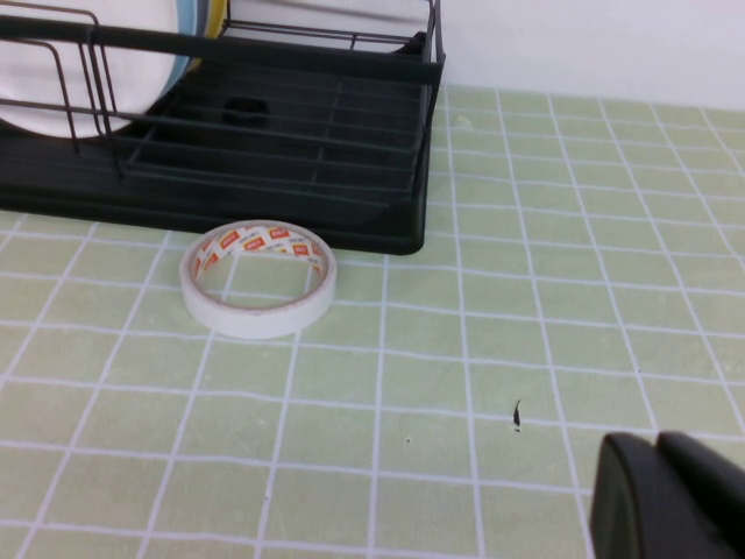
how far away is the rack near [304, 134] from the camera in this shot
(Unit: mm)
536 mm

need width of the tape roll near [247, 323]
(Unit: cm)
8.8 cm

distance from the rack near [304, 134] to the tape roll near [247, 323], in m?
0.199 m

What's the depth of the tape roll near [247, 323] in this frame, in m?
0.394 m

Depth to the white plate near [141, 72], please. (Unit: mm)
498 mm

